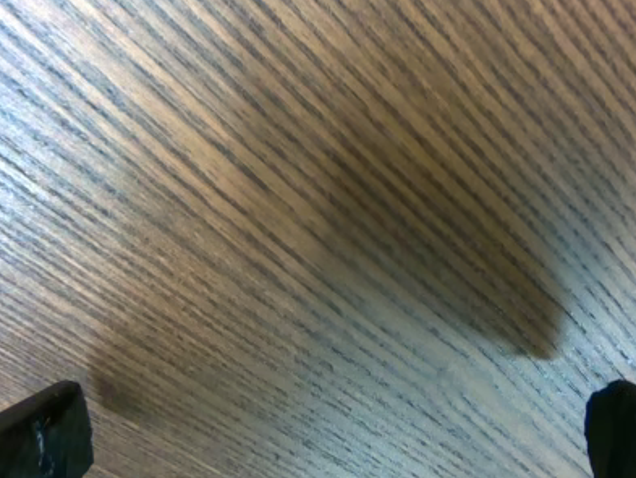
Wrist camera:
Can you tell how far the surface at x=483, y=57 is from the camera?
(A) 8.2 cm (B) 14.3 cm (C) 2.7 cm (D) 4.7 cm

A

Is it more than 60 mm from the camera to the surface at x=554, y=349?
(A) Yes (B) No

A

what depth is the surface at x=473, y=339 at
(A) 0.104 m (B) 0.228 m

A

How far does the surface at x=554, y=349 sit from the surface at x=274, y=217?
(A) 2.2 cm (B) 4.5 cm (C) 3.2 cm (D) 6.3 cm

D

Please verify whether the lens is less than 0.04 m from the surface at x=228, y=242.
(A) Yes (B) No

B

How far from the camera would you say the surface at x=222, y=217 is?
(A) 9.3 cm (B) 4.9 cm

A

